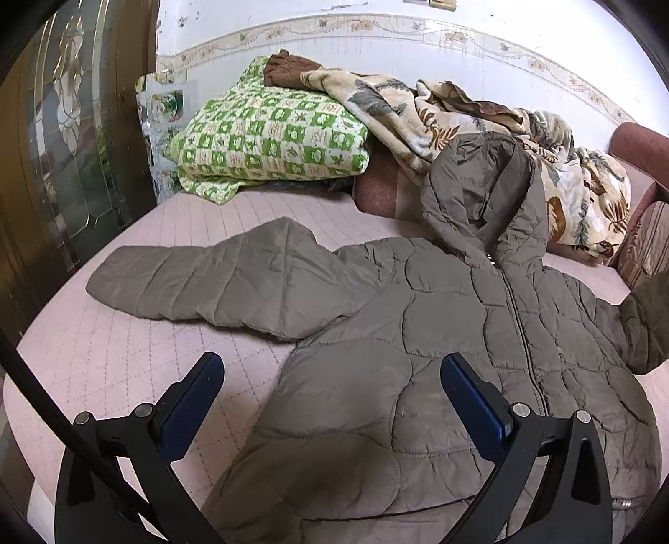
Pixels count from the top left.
> For this image, determine the depth of the pink quilted sofa seat at [126, 356].
~220 mm
> Please identify which of the grey-brown quilted jacket at [439, 335] and the leaf-patterned blanket at [439, 109] is nearest the camera.
The grey-brown quilted jacket
> Give me the range from the camera to the green checked quilt at [272, 134].
~456 mm
> Figure out the depth difference between the surface at [390, 121] and the closer surface at [361, 487]
~309 mm
> Can you tell how far the surface at [299, 323] is from the camera?
~236 mm
> Between the surface at [391, 90] and the surface at [360, 361], which is nearer the lens?
The surface at [360, 361]
> What's the z-distance of the surface at [502, 100] from the camera?
~544 mm
> What's the depth to the surface at [251, 90]?
~518 mm
